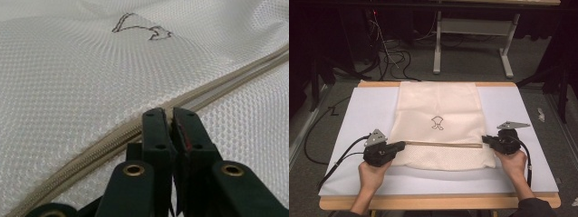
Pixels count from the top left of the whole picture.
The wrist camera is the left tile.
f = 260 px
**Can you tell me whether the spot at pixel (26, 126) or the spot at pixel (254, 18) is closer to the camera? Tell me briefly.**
The spot at pixel (26, 126) sits closer.

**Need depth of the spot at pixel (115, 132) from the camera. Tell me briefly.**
I'd estimate 13.9 cm.

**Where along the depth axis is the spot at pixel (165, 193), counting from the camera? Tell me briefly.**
The camera is 8.0 cm from the spot at pixel (165, 193).

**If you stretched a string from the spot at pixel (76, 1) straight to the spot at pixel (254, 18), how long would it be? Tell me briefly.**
22.6 cm or so.

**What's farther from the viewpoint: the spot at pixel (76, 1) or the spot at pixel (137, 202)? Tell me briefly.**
Farther: the spot at pixel (76, 1)

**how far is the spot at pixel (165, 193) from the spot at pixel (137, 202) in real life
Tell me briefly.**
2.1 cm or so.

